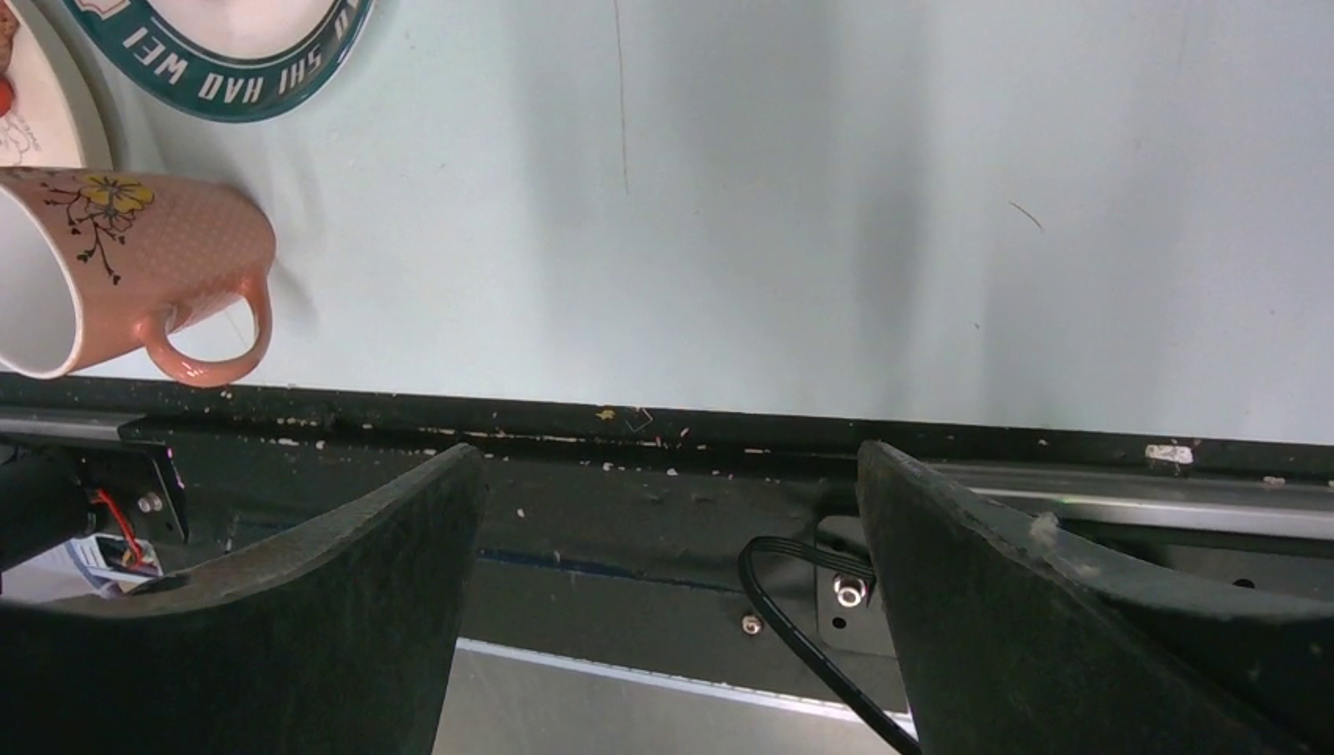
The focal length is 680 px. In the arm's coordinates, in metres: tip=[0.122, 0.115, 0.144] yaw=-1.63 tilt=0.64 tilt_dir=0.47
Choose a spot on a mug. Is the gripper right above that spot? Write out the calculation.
Mug: pixel (136, 250)
Going straight down, the gripper lands at: (792, 315)
Gap right in the picture ≈ -0.250 m
Gap up in the picture ≈ 0.024 m
Picture right, in the arm's axes = (cos(yaw), sin(yaw)) = (cos(-1.63), sin(-1.63)) = (-0.059, -0.998)
Picture up, in the arm's axes = (-sin(yaw), cos(yaw)) = (0.998, -0.059)
Move = gap right × picture right + gap up × picture up = -0.250 × (-0.059, -0.998) + 0.024 × (0.998, -0.059) = (0.039, 0.248) m
New position = tip + move = (0.122, 0.115) + (0.039, 0.248) = (0.161, 0.363) m
Distance to move = √(0.039² + 0.248²) = 0.251 m
Lined up (within 0.02 m)? 0.251 ≥ 0.02, so no
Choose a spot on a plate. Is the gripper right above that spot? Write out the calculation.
Plate: pixel (233, 58)
Going straight down, the gripper lands at: (792, 315)
Gap right in the picture ≈ -0.255 m
Gap up in the picture ≈ 0.101 m
Picture right, in the arm's axes = (cos(yaw), sin(yaw)) = (cos(-1.63), sin(-1.63)) = (-0.059, -0.998)
Picture up, in the arm's axes = (-sin(yaw), cos(yaw)) = (0.998, -0.059)
Move = gap right × picture right + gap up × picture up = -0.255 × (-0.059, -0.998) + 0.101 × (0.998, -0.059) = (0.116, 0.249) m
New position = tip + move = (0.122, 0.115) + (0.116, 0.249) = (0.238, 0.364) m
Distance to move = √(0.116² + 0.249²) = 0.275 m
Lined up (within 0.02 m)? 0.275 ≥ 0.02, so no
